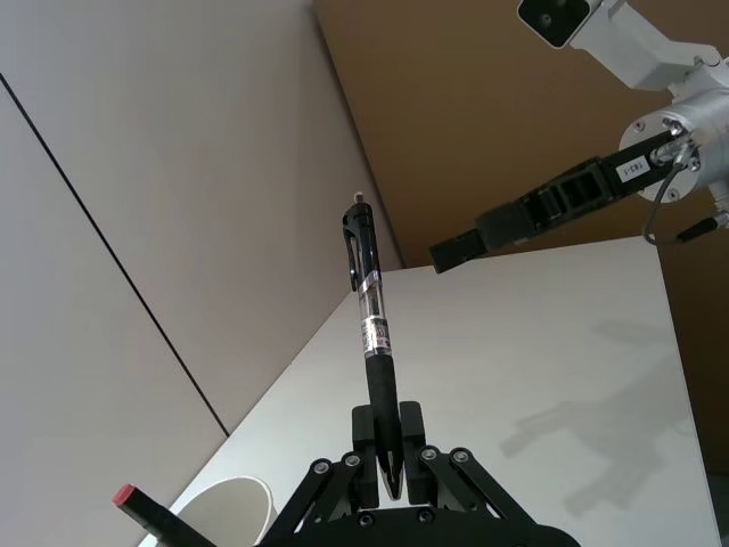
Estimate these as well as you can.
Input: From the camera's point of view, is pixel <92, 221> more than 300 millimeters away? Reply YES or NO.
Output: YES
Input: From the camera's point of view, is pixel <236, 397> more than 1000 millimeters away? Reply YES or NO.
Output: NO
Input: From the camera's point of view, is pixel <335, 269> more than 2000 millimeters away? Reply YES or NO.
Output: NO
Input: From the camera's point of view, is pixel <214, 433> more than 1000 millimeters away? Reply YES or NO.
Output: NO
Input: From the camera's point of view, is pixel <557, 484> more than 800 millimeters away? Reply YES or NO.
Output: NO
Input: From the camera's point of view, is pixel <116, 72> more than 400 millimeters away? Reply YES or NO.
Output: YES
